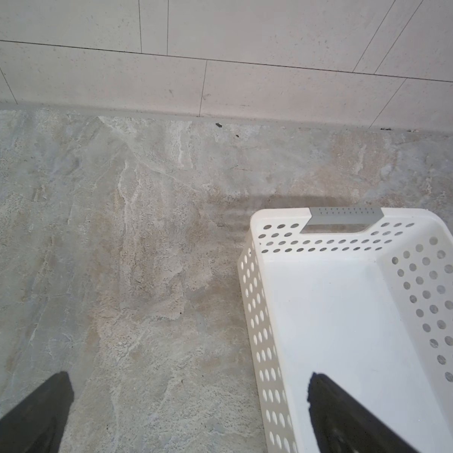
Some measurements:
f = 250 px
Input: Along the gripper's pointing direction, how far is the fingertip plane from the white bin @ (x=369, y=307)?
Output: 0.161 meters.
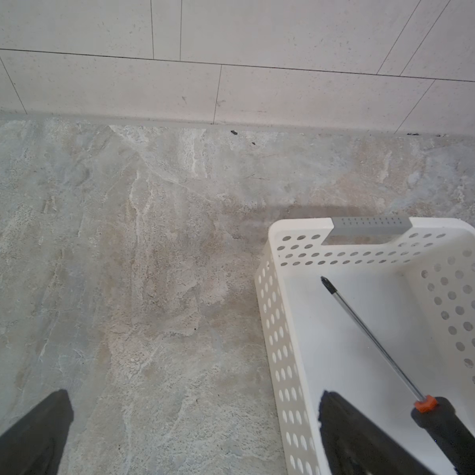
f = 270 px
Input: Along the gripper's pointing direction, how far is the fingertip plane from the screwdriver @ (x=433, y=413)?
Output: 0.067 meters.
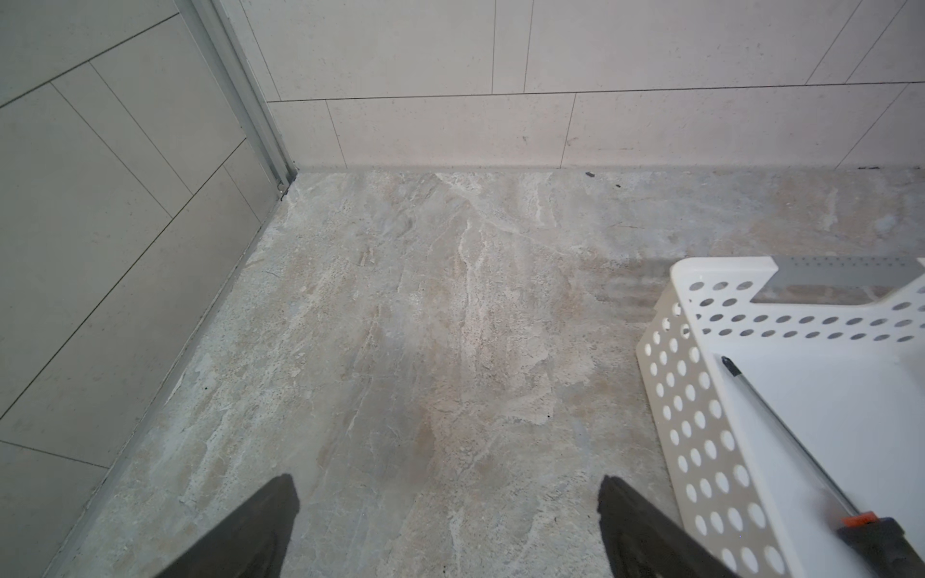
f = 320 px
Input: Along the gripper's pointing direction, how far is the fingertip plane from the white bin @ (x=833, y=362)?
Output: 0.128 meters.
